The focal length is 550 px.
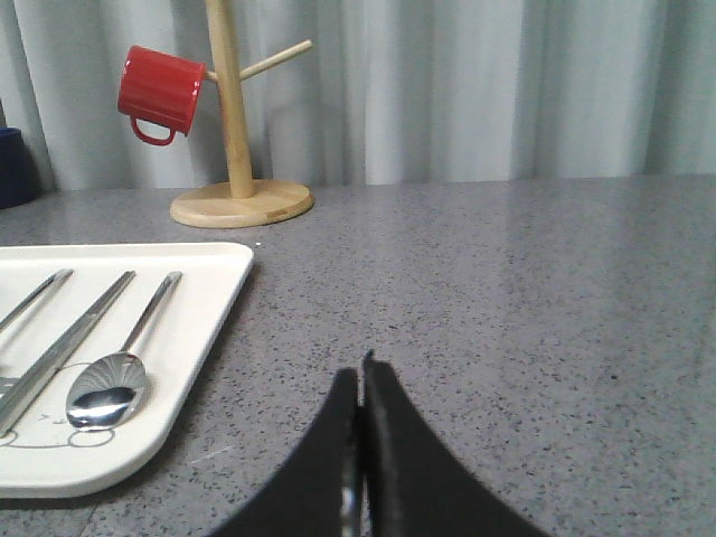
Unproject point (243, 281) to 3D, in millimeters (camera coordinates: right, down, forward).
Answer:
(-80, 19, 397)

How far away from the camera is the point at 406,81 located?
619 millimetres

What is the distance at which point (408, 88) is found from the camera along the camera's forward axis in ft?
2.051

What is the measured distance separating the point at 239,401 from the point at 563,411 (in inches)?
6.27

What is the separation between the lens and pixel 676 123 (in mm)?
643

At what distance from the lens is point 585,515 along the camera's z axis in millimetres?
210

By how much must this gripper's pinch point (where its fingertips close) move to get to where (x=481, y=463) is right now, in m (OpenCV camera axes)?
(0.051, 0.057, 0.120)

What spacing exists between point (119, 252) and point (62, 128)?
0.986ft

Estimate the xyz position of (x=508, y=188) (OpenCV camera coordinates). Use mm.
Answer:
(176, -77, 631)

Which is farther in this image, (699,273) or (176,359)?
(699,273)

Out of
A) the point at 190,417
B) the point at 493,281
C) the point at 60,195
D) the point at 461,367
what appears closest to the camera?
the point at 190,417

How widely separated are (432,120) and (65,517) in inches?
21.61

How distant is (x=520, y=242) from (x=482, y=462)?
0.271m

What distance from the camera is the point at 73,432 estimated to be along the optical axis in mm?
261

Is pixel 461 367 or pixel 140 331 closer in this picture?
pixel 461 367

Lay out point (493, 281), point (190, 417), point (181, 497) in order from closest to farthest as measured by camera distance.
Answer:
point (181, 497), point (190, 417), point (493, 281)

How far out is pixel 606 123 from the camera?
25.06 inches

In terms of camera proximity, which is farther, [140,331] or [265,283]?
[265,283]

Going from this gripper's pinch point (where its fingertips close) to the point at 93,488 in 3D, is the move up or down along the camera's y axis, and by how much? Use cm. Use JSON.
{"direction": "down", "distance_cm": 6.0}

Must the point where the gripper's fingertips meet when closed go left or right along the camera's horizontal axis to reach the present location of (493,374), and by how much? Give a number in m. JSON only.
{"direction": "right", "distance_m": 0.072}

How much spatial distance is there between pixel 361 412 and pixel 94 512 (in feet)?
0.588

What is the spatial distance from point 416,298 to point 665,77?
0.453 metres

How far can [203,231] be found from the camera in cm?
52.9

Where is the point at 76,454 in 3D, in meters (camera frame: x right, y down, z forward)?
(-0.123, 0.088, 0.247)

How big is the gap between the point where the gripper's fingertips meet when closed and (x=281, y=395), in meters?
0.177

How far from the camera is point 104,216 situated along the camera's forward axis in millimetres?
579

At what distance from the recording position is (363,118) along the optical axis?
0.640 metres
